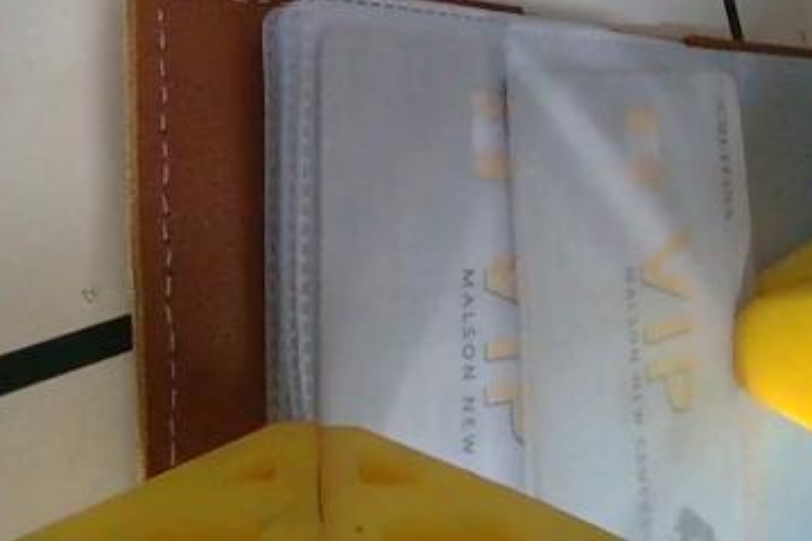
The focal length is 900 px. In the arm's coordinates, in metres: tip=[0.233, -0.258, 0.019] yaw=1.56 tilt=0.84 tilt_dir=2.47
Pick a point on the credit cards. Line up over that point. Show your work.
Credit cards: at (605, 256)
Where the gripper would land: (244, 456)
Offset right in the picture ~ 0.049 m
Offset up in the picture ~ 0.025 m
Picture right, in the arm's axes = (cos(yaw), sin(yaw)) = (cos(1.56), sin(1.56)) = (0.011, 1.000)
Picture up, in the arm's axes = (-sin(yaw), cos(yaw)) = (-1.000, 0.011)
Move = offset right * picture right + offset up * picture up = 0.049 * (0.011, 1.000) + 0.025 * (-1.000, 0.011) = (-0.024, 0.049) m
Target = tip + move = (0.233, -0.258) + (-0.024, 0.049) = (0.209, -0.209) m
Length of the move = sqrt((-0.024)**2 + 0.049**2) = 0.055 m
Already lined up (within 0.02 m)? 0.055 >= 0.02, so no
